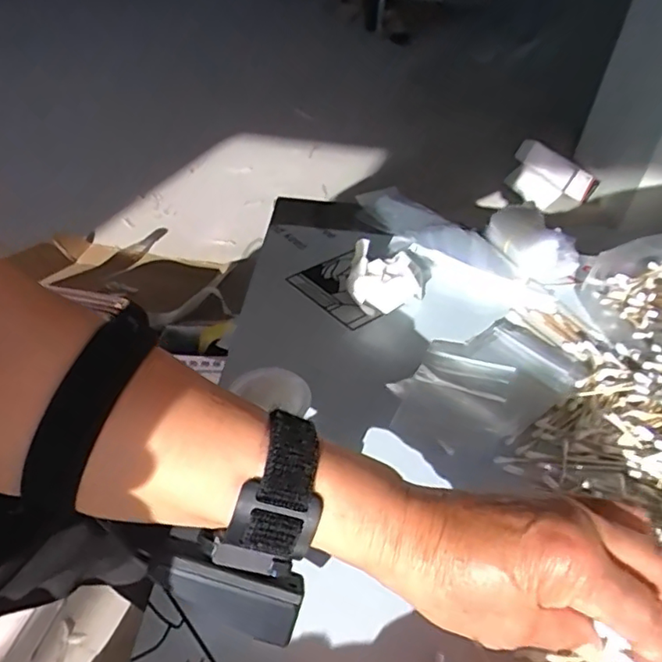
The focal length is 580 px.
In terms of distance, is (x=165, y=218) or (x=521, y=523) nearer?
(x=521, y=523)

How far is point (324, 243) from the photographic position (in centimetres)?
60.1

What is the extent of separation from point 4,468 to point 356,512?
14.0 centimetres

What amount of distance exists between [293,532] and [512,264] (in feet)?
1.234

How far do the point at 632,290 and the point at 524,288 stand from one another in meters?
0.097

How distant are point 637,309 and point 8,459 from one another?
48.6 cm

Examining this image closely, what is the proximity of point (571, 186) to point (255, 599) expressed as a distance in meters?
1.611

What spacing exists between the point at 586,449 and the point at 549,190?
140.4 cm

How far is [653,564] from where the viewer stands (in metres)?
0.248

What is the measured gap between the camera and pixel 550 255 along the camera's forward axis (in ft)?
1.727

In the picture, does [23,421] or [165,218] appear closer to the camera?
[23,421]

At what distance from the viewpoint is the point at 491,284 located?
20.88 inches

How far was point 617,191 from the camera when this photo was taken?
4.993 feet

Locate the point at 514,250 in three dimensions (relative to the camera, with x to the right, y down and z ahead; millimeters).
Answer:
(172, -76, 547)

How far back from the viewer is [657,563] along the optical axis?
24.9 centimetres

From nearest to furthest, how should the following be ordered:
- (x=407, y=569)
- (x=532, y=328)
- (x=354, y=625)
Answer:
1. (x=407, y=569)
2. (x=354, y=625)
3. (x=532, y=328)

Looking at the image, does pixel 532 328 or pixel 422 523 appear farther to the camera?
pixel 532 328

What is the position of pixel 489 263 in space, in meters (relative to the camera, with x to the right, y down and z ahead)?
(0.146, -0.062, 0.540)

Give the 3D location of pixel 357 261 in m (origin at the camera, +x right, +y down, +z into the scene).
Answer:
(0.023, -0.059, 0.499)

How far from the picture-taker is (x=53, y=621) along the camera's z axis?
72.9 cm

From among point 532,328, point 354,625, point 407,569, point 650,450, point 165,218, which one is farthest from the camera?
point 165,218

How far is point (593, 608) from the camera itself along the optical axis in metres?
0.228

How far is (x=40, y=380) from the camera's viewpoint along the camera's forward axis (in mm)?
217
